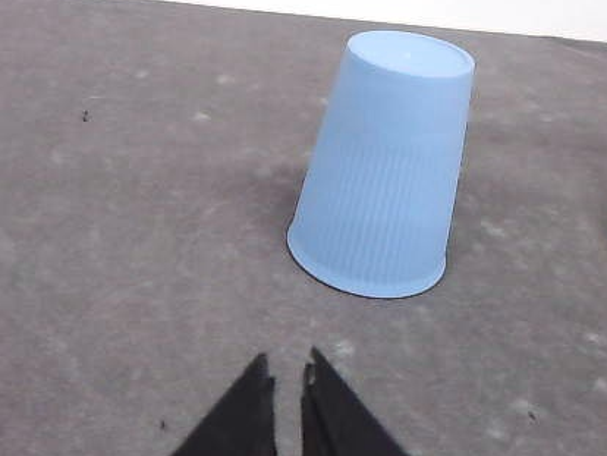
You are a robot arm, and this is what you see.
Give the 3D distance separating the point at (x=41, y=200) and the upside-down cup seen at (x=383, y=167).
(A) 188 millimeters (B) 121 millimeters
(A) 188 millimeters
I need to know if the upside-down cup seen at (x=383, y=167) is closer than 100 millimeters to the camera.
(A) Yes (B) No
(B) No
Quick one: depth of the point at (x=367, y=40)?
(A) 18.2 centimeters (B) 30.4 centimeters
(B) 30.4 centimeters
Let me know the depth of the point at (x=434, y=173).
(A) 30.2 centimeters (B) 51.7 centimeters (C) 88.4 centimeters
(A) 30.2 centimeters
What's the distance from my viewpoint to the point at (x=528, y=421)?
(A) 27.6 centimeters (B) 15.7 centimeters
(A) 27.6 centimeters
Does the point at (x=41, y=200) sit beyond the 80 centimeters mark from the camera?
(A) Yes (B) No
(B) No
